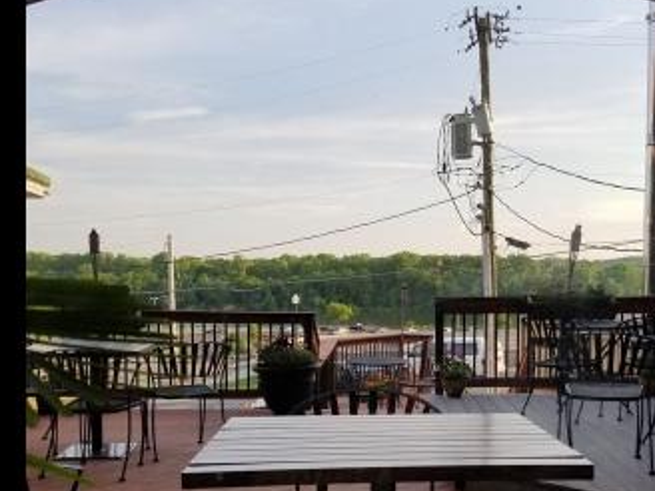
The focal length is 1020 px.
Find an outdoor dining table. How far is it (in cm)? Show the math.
Position in the image: (382, 470)
Edge pixels: (186, 470), (590, 474)
Span in the image = √((590 - 186)² + (474 - 470)²) = 404 px
Actual span ≈ 85.0 cm
Depth = focal length · actual span / span in the image = 1020 · 85.0 / 404 = 214.6 cm
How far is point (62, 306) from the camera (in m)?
1.33
